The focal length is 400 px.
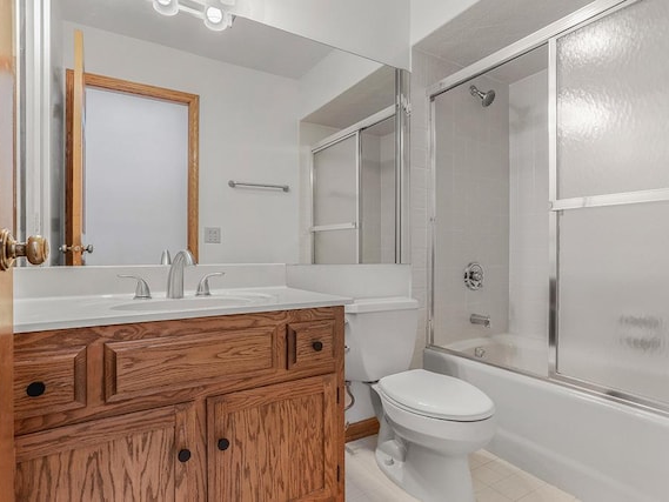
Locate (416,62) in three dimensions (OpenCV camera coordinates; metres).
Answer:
(0.46, -1.04, 2.20)

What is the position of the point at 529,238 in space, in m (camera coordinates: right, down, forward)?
(1.25, -0.08, 2.52)

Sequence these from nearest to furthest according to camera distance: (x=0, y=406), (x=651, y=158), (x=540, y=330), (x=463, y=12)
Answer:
(x=0, y=406) → (x=651, y=158) → (x=463, y=12) → (x=540, y=330)

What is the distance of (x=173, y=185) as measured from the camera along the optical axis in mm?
1560

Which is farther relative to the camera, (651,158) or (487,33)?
(487,33)

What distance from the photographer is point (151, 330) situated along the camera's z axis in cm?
102

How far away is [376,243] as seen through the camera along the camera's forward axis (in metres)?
2.08

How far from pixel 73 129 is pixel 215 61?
1.98 feet

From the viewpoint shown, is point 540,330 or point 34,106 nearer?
point 34,106

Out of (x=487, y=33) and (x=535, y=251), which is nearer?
(x=487, y=33)

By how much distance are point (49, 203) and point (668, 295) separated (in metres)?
2.42

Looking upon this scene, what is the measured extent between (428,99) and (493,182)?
0.73m

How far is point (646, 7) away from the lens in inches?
58.0

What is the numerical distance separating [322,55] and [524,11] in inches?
38.1

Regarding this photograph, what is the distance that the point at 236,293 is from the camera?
159cm

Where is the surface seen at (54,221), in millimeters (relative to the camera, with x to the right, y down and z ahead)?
(-926, -97, 1364)

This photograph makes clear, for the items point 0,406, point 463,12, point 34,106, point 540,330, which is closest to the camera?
point 0,406

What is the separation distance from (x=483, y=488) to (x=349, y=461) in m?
0.58

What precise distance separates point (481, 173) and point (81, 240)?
7.08ft

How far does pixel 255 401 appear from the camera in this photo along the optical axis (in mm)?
1168

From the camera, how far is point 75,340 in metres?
0.94

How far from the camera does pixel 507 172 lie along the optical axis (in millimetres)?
2634

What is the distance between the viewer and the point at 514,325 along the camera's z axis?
250 cm
